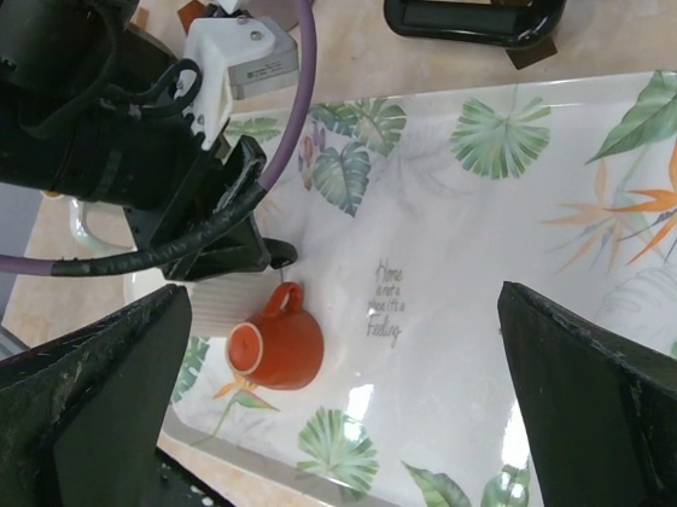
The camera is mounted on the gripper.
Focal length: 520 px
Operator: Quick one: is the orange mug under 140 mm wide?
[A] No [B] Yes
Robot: B
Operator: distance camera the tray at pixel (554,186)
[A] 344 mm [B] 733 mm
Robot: A
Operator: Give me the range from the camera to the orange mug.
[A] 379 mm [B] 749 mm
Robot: A
